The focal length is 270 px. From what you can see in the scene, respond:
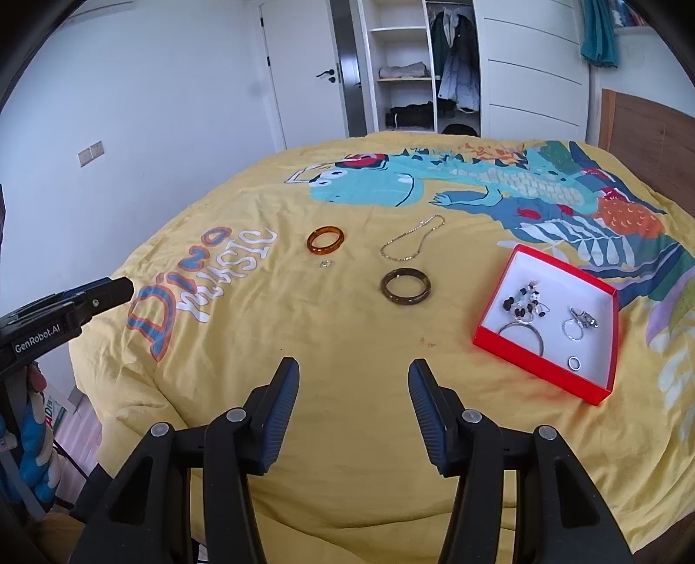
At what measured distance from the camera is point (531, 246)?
42.5 centimetres

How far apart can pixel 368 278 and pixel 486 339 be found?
0.683ft

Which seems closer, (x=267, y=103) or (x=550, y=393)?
(x=550, y=393)

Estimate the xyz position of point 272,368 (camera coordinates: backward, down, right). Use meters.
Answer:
(-0.316, 0.089, -0.102)

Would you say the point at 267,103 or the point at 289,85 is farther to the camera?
the point at 267,103

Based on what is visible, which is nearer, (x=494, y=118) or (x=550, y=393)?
(x=550, y=393)

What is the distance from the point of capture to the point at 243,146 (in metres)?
1.89

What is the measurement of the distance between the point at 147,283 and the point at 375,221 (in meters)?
0.56

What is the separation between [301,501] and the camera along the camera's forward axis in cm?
20.5

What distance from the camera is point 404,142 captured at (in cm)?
102.1

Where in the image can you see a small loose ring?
[574, 363]

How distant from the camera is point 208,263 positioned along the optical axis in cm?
51.3

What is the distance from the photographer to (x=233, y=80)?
1.51 meters

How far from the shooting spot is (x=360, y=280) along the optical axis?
42.4 centimetres

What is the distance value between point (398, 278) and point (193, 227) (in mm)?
651

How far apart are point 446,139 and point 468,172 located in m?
0.48

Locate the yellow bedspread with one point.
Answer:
(348, 338)

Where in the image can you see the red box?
[609, 347]

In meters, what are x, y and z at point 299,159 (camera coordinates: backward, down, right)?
(-1.067, -0.613, -0.243)

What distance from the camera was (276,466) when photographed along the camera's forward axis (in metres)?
0.23
